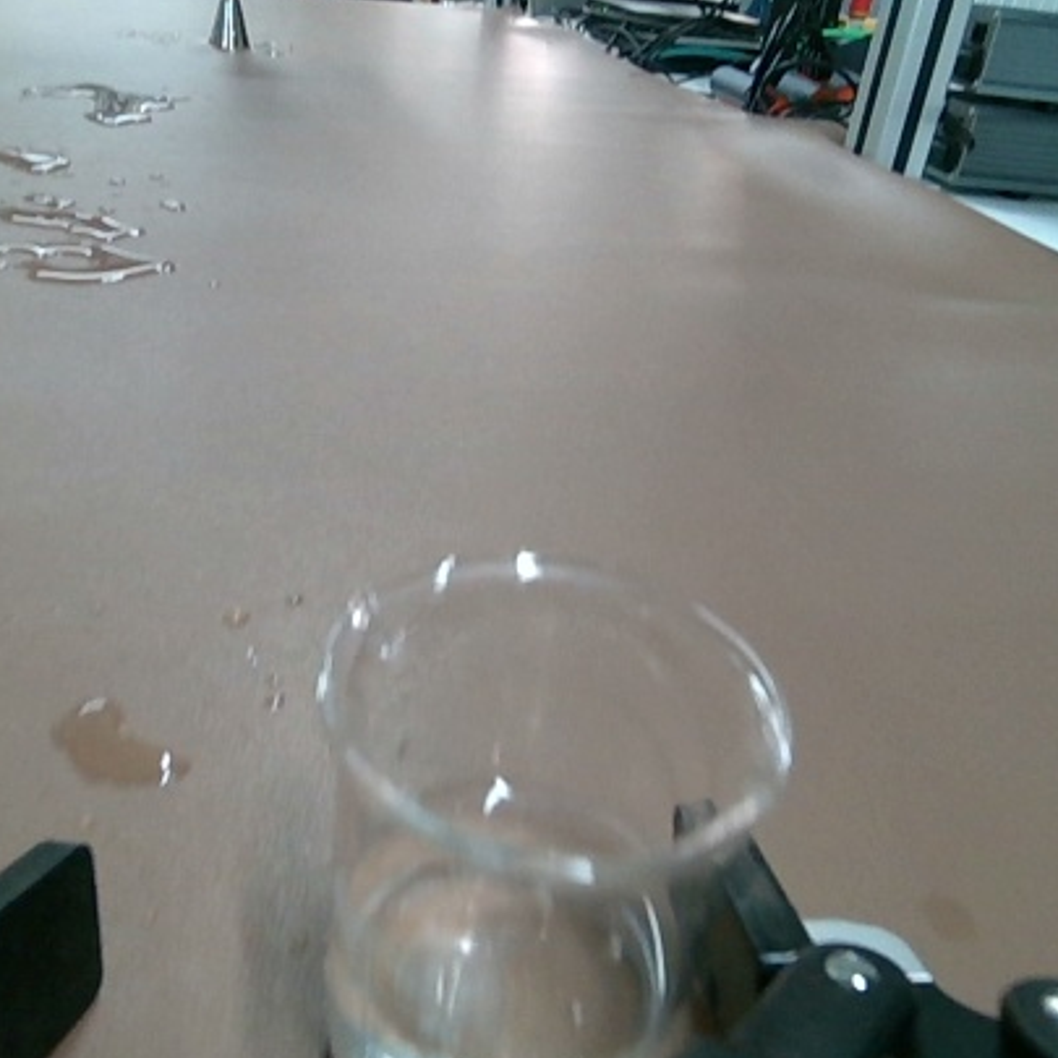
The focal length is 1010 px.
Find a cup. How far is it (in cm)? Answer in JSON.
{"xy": [523, 709], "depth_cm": 19.5}
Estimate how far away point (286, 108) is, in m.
0.727
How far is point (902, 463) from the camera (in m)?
0.306
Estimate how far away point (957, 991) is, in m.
0.150
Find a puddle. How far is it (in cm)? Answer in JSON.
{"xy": [95, 735], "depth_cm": 17.9}
